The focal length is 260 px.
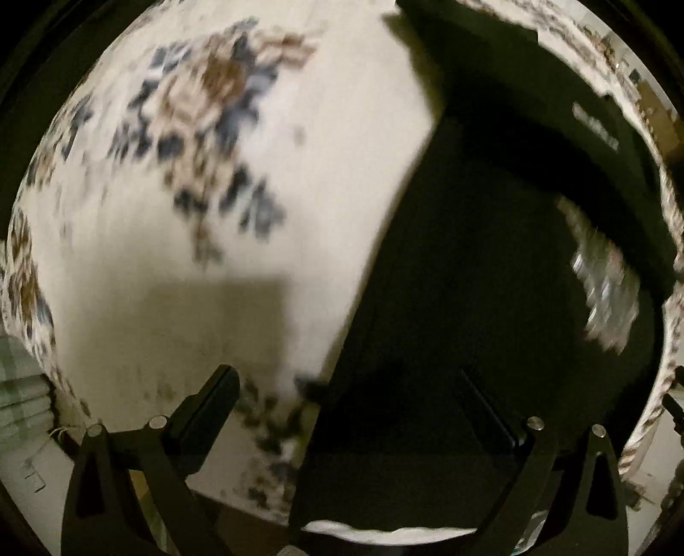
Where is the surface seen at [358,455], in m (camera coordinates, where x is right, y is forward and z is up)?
(0.008, 0.138, -0.101)

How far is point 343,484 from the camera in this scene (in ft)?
0.454

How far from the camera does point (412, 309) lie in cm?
13.7

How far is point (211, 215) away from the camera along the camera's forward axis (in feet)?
0.433

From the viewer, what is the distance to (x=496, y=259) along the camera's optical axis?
138 mm

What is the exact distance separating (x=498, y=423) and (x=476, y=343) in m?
0.074

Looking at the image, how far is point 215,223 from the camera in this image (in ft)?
0.433

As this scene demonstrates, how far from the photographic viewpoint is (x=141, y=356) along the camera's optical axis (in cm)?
13.9

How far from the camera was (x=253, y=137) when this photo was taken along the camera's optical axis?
13.3 cm

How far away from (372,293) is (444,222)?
58 millimetres

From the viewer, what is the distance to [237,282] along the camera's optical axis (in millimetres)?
133

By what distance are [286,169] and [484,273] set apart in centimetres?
12.7

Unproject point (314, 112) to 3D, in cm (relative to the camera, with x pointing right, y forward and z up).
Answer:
(-1.8, 13.5, 11.0)

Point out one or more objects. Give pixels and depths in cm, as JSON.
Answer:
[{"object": "blanket", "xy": [214, 257], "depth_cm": 13.3}]

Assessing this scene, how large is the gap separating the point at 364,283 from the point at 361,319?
1.9 cm
